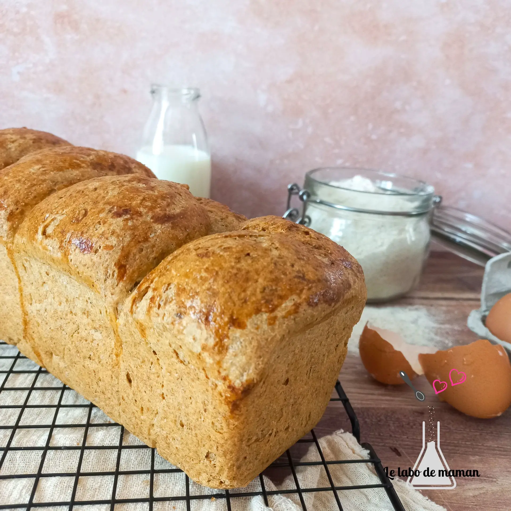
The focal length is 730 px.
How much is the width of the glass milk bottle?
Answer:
61 mm
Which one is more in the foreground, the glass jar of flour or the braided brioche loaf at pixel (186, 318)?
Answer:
the braided brioche loaf
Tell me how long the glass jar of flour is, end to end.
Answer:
126 mm
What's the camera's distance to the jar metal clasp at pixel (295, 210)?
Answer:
627 mm
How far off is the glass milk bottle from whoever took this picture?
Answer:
641 mm
